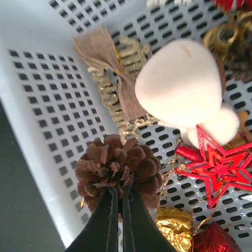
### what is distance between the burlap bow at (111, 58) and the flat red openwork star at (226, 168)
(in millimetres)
156 millimetres.

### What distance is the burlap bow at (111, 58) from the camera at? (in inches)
8.4 inches.

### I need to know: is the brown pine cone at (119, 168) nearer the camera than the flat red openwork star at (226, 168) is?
Yes.

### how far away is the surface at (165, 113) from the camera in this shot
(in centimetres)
19.2 centimetres.

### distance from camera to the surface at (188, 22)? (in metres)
0.207 metres.

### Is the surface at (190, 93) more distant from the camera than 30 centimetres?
No.

